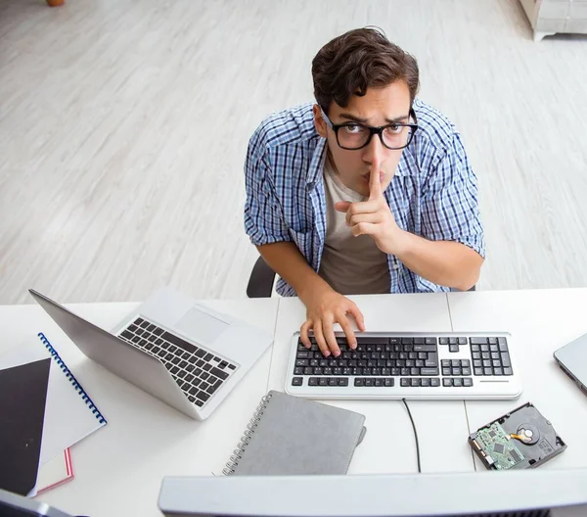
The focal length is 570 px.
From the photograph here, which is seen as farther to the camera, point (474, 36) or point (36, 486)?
point (474, 36)

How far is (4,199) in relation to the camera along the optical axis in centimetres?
293

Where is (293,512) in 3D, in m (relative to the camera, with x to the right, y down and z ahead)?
(0.00, 0.22, 0.49)

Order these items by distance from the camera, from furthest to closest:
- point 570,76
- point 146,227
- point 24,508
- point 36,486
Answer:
point 570,76 > point 146,227 > point 36,486 > point 24,508

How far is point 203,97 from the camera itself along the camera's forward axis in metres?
3.47

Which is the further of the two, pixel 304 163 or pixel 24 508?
pixel 304 163

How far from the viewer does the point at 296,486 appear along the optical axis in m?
0.50

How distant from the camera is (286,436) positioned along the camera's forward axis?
102 cm

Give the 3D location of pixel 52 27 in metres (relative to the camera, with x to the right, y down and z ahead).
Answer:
(-1.86, -1.78, 4.40)

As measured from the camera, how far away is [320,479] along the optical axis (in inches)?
19.9

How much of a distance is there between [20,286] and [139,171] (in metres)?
0.85

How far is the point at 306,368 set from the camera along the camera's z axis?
113 centimetres

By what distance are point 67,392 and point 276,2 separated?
3917mm

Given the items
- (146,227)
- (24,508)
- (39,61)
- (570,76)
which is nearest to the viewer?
(24,508)

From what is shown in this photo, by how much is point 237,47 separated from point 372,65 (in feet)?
10.2

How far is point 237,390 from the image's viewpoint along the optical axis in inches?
44.6

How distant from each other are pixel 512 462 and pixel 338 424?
0.97 feet

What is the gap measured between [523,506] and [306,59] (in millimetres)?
3518

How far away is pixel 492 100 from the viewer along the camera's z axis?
3148 mm

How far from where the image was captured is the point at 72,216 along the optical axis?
9.16 ft

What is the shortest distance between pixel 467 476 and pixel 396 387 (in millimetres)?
582

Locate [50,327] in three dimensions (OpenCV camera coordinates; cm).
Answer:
(-56, 16, 131)

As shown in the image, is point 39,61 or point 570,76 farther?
point 39,61
